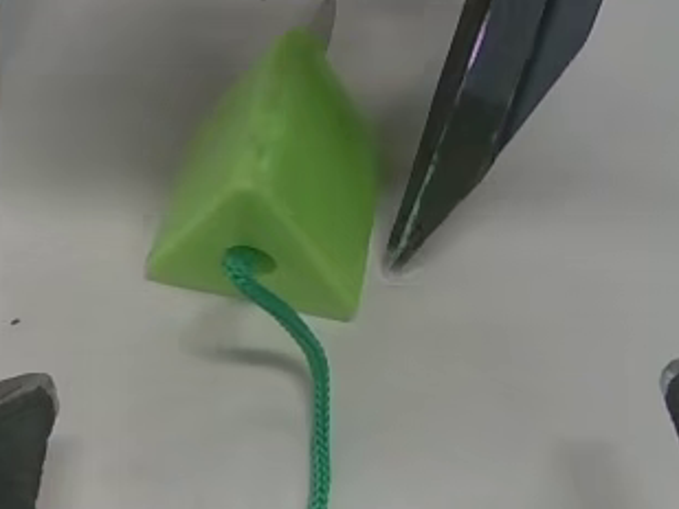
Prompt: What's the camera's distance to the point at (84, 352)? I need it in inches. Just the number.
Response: 4.9

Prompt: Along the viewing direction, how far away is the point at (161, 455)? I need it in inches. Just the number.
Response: 4.6

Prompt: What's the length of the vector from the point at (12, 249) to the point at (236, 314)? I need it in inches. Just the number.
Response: 1.5

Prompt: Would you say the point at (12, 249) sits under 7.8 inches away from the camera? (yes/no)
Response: yes

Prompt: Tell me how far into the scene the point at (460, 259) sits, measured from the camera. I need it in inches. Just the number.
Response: 5.4

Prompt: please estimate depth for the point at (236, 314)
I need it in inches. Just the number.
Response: 5.1

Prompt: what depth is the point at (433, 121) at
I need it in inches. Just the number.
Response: 4.8

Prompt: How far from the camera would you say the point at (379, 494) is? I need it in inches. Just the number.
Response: 4.5

